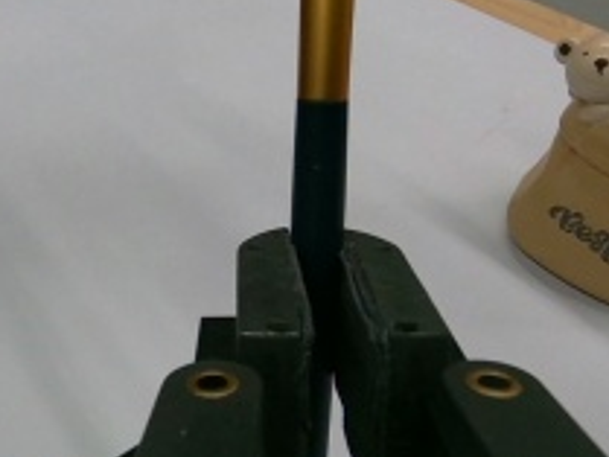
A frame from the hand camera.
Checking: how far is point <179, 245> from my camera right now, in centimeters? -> 28.5
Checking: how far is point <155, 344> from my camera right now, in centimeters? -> 24.3
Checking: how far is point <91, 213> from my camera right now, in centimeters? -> 29.6
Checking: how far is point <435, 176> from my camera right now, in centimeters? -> 33.5
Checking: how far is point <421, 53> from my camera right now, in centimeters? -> 43.3
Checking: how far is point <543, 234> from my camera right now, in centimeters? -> 27.5
